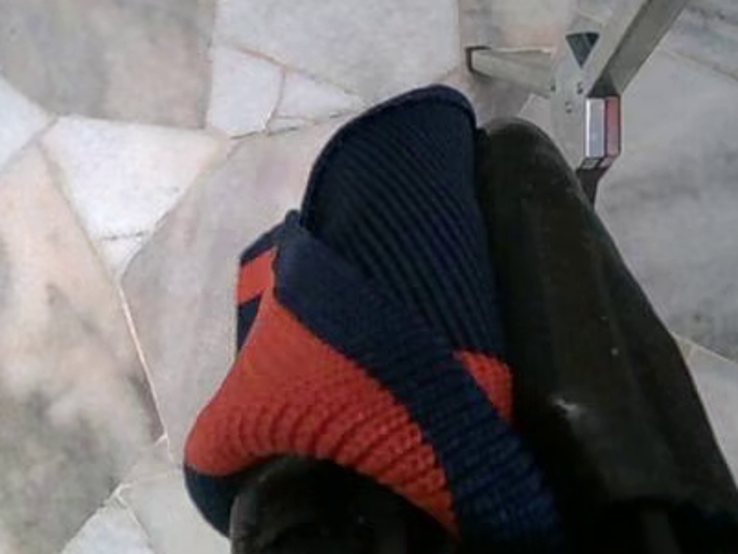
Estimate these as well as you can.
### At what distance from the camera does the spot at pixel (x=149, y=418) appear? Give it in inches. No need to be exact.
28

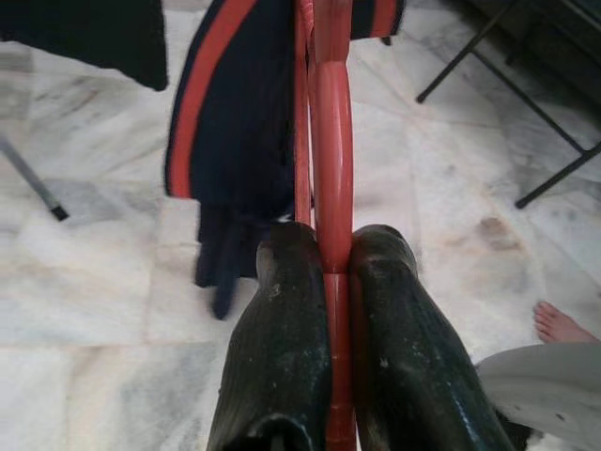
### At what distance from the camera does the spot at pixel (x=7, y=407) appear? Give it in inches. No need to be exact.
25

